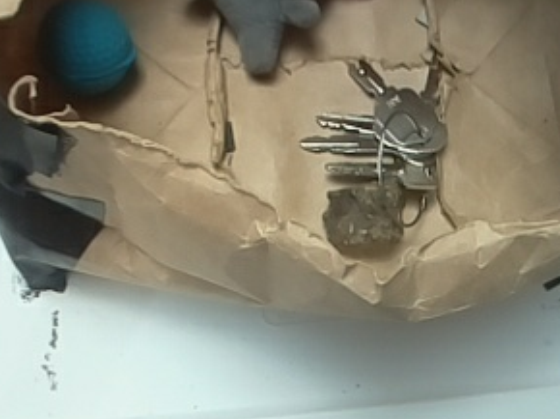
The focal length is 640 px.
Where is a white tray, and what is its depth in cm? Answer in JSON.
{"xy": [97, 387], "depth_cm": 28.9}
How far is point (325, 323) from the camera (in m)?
0.287
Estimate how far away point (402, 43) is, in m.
0.300
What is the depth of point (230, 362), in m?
0.288
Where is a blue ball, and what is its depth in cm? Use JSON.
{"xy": [84, 35], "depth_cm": 26.7}
